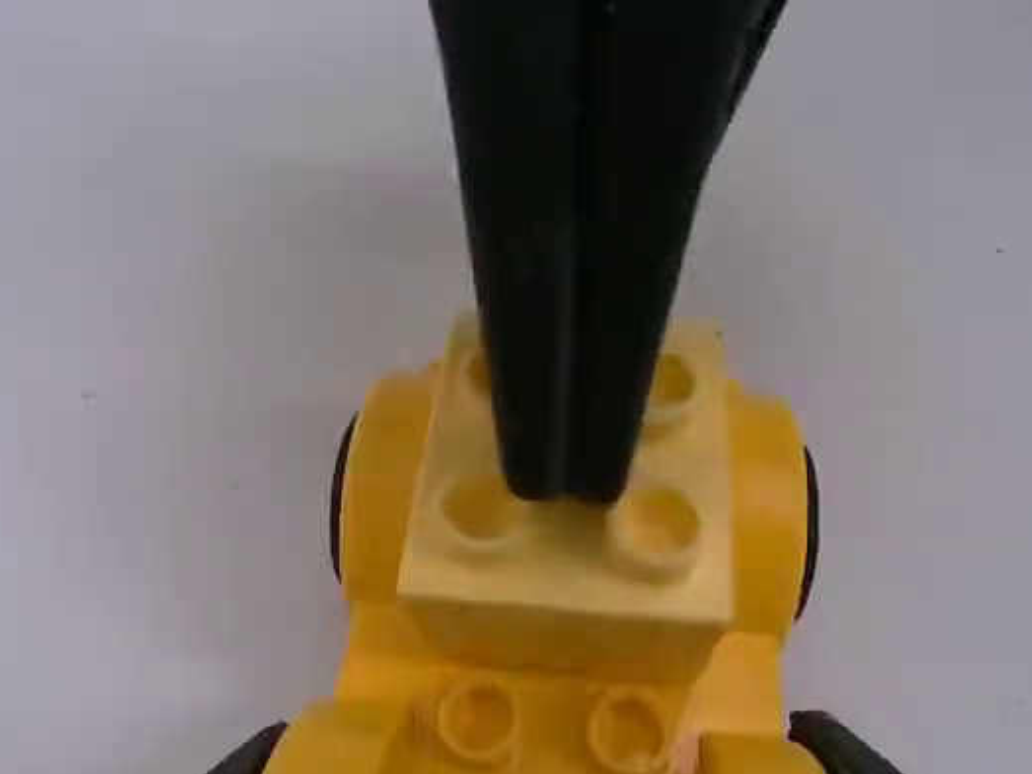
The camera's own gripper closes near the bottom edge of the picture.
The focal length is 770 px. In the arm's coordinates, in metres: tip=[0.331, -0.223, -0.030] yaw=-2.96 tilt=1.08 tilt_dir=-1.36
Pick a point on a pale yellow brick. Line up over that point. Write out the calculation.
Pale yellow brick: pixel (563, 605)
Spot straight below the gripper: (543, 761)
Error right in the picture ≈ 0.004 m
Error up in the picture ≈ 0.005 m
Picture right, in the arm's axes = (cos(yaw), sin(yaw)) = (cos(-2.96), sin(-2.96)) = (-0.984, -0.181)
Picture up, in the arm's axes = (-sin(yaw), cos(yaw)) = (0.181, -0.984)
Move = error right * picture right + error up * picture up = 0.004 * (-0.984, -0.181) + 0.005 * (0.181, -0.984) = (-0.003, -0.006) m
Target = tip + move = (0.331, -0.223) + (-0.003, -0.006) = (0.328, -0.229) m
Distance to move = sqrt((-0.003)^2 + (-0.006)^2) = 0.007 m
Lined up before the move (within 0.02 m)? 0.007 < 0.02, so yes
